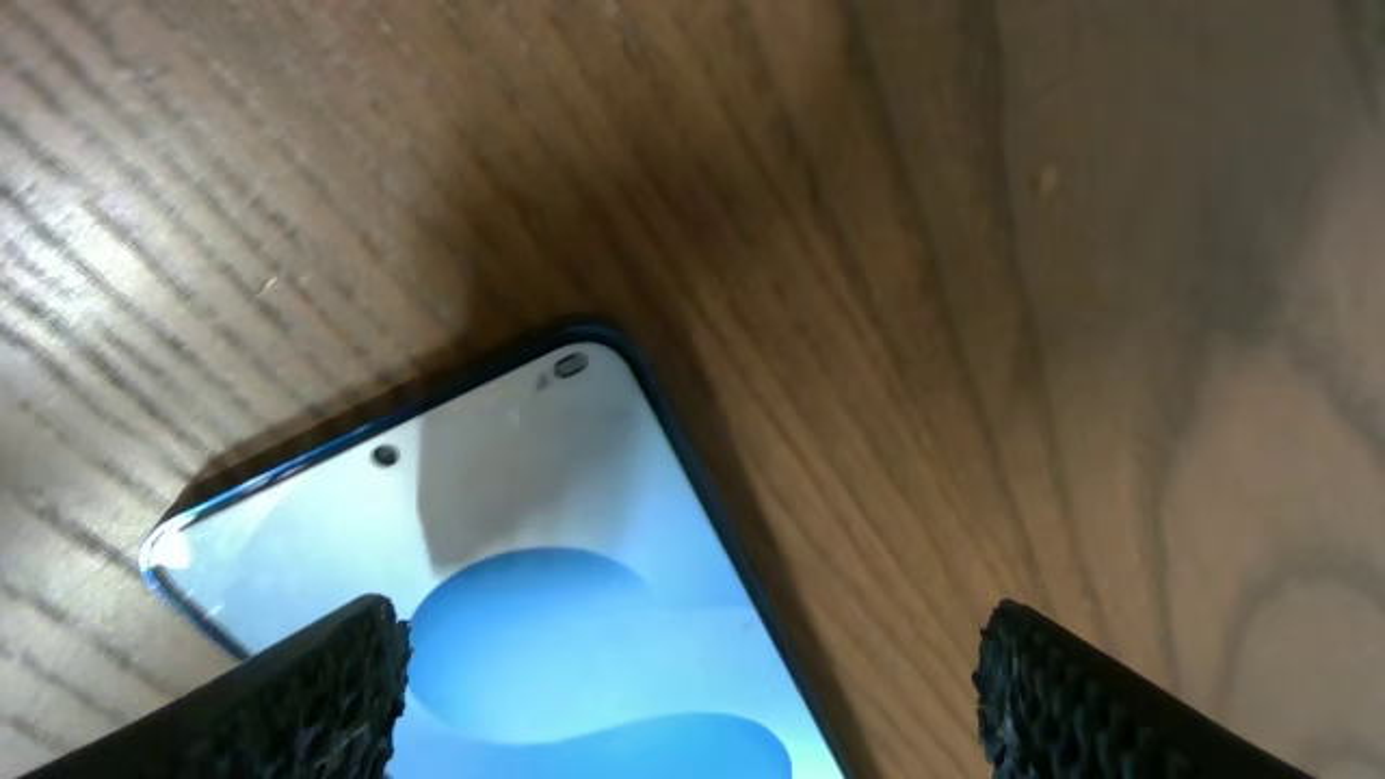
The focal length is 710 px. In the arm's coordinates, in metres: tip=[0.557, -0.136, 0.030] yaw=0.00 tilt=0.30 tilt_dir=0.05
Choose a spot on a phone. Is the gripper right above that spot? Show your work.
Phone: pixel (511, 509)
Spot straight below the gripper: (644, 523)
Offset right in the picture ≈ -0.021 m
Offset up in the picture ≈ 0.005 m
Picture right, in the arm's axes = (cos(yaw), sin(yaw)) = (cos(0.00), sin(0.00)) = (1.000, 0.000)
Picture up, in the arm's axes = (-sin(yaw), cos(yaw)) = (0.000, 1.000)
Move = offset right * picture right + offset up * picture up = -0.021 * (1.000, 0.000) + 0.005 * (0.000, 1.000) = (-0.021, 0.005) m
Target = tip + move = (0.557, -0.136) + (-0.021, 0.005) = (0.536, -0.131) m
Distance to move = sqrt((-0.021)^2 + 0.005^2) = 0.022 m
Lined up (within 0.02 m)? 0.022 >= 0.02, so no
